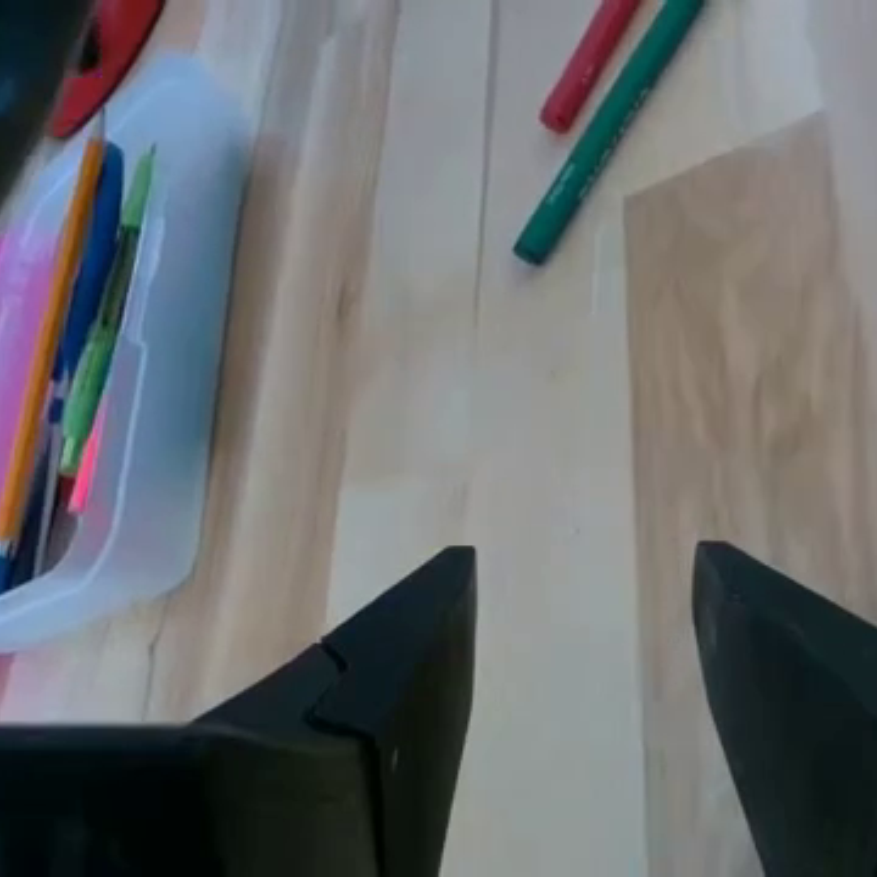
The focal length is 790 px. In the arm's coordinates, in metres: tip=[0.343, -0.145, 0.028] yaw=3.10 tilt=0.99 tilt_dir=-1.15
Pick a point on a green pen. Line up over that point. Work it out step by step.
Green pen: at (76, 439)
Going straight down, the gripper lands at: (699, 642)
Offset right in the picture ≈ -0.221 m
Offset up in the picture ≈ 0.102 m
Picture right, in the arm's axes = (cos(yaw), sin(yaw)) = (cos(3.10), sin(3.10)) = (-0.999, 0.042)
Picture up, in the arm's axes = (-sin(yaw), cos(yaw)) = (-0.042, -0.999)
Move = offset right × picture right + offset up × picture up = -0.221 × (-0.999, 0.042) + 0.102 × (-0.042, -0.999) = (0.216, -0.111) m
New position = tip + move = (0.343, -0.145) + (0.216, -0.111) = (0.559, -0.256) m
Distance to move = √(0.216² + (-0.111)²) = 0.243 m
Lined up before the move (within 0.02 m)? 0.243 ≥ 0.02, so no
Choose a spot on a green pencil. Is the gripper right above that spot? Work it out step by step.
Green pencil: at (644, 69)
Going straight down, the gripper lands at: (699, 642)
Offset right in the picture ≈ 0.007 m (measured parallel to the ground, though from here the point appears left of the landing spot)
Offset up in the picture ≈ 0.134 m
Picture right, in the arm's axes = (cos(yaw), sin(yaw)) = (cos(3.10), sin(3.10)) = (-0.999, 0.042)
Picture up, in the arm's axes = (-sin(yaw), cos(yaw)) = (-0.042, -0.999)
Move = offset right × picture right + offset up × picture up = 0.007 × (-0.999, 0.042) + 0.134 × (-0.042, -0.999) = (-0.013, -0.134) m
New position = tip + move = (0.343, -0.145) + (-0.013, -0.134) = (0.330, -0.279) m
Distance to move = √((-0.013)² + (-0.134)²) = 0.135 m
Lined up (within 0.02 m)? 0.135 ≥ 0.02, so no
